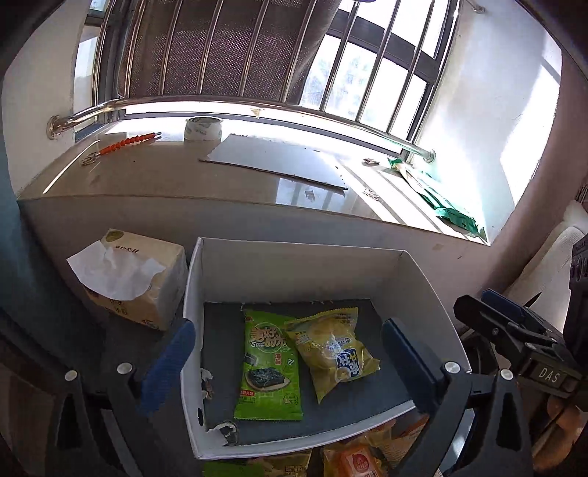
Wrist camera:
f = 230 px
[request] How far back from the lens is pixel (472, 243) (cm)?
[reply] 45.5 cm.
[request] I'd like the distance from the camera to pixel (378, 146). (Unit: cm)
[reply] 82.1 cm.
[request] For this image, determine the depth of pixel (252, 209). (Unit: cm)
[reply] 30.8 cm.
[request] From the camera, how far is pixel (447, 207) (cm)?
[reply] 46.2 cm.
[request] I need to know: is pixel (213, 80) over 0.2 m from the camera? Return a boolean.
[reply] True
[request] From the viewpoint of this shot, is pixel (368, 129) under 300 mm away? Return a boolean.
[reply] False
